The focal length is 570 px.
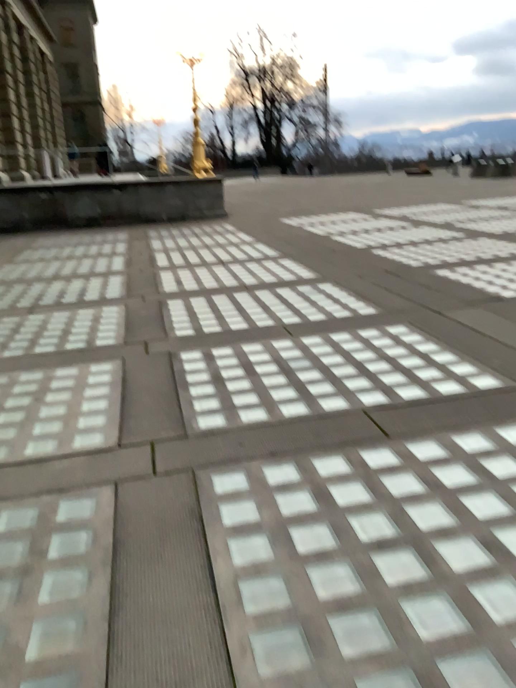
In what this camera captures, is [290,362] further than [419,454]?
Yes

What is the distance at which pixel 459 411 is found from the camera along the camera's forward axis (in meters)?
3.59

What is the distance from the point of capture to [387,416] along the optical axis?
137 inches

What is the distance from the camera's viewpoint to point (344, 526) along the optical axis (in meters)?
2.36

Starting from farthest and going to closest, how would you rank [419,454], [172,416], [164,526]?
1. [172,416]
2. [419,454]
3. [164,526]

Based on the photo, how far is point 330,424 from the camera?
340 centimetres

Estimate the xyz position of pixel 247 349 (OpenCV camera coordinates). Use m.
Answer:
(-0.08, 0.10, 4.59)

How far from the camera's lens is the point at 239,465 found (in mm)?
3045

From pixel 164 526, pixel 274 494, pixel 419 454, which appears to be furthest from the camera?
pixel 419 454

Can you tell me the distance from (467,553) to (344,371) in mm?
1976

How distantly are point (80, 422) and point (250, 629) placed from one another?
86.3 inches

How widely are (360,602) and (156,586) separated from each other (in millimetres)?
768

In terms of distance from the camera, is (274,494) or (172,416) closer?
(274,494)

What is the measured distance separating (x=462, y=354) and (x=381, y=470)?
2.13m

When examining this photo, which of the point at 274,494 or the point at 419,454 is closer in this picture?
the point at 274,494

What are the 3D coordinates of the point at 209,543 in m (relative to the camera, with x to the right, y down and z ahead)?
(-0.19, 0.85, 2.36)

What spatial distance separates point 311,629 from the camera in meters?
1.92

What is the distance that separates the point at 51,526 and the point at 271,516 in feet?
3.32

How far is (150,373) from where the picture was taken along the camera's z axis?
4.33 metres

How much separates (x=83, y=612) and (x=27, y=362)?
9.71ft

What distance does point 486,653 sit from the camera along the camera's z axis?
72.3 inches

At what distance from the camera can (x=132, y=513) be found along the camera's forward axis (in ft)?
8.80

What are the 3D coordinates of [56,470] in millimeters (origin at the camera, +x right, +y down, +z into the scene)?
(-1052, 702, 3012)
